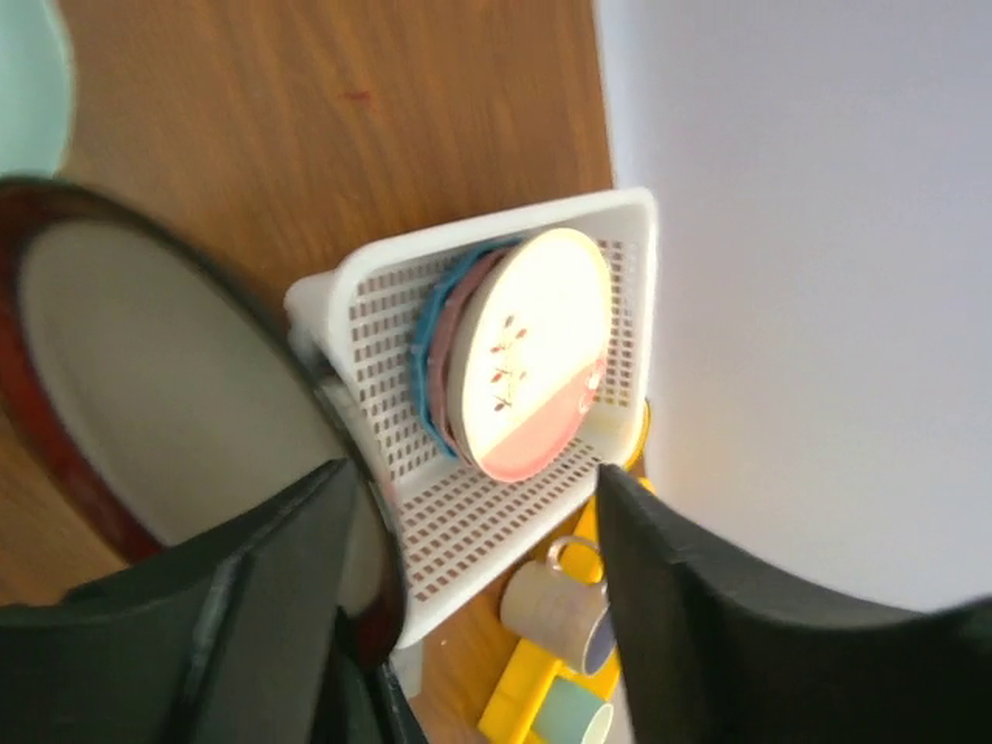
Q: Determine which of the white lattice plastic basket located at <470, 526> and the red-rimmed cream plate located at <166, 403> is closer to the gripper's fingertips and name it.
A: red-rimmed cream plate
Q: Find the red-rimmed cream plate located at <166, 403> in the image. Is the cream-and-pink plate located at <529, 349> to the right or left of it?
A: right
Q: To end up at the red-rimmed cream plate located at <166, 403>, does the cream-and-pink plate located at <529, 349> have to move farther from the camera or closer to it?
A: closer
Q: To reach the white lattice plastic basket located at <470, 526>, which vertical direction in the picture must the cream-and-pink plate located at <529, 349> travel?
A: down
